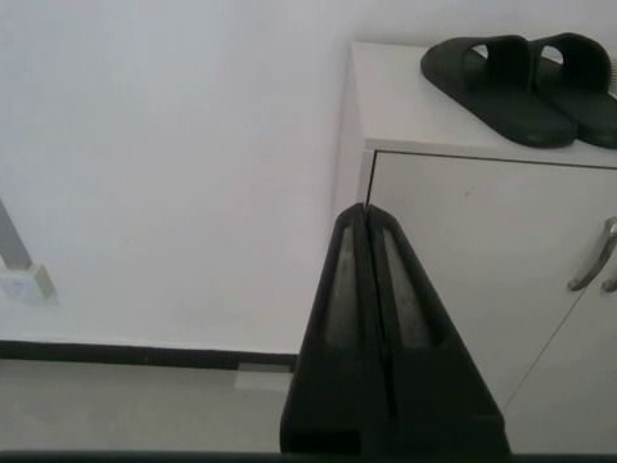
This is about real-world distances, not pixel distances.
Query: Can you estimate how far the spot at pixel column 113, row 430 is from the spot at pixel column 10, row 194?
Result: 56.9 centimeters
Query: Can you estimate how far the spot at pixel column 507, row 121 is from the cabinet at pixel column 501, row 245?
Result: 13.0 centimeters
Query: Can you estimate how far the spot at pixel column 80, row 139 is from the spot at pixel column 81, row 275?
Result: 32.7 centimeters
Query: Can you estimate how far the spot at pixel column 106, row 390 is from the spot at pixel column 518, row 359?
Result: 94.2 centimeters
